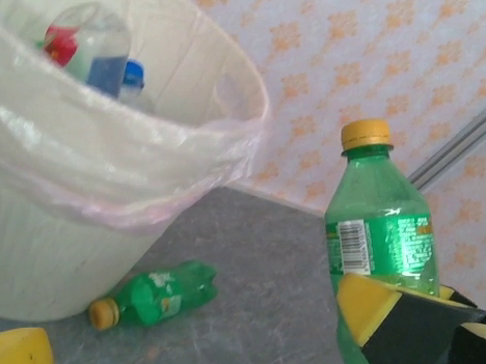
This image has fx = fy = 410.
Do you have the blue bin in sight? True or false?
false
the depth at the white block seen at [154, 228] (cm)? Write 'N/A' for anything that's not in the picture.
N/A
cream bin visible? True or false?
true
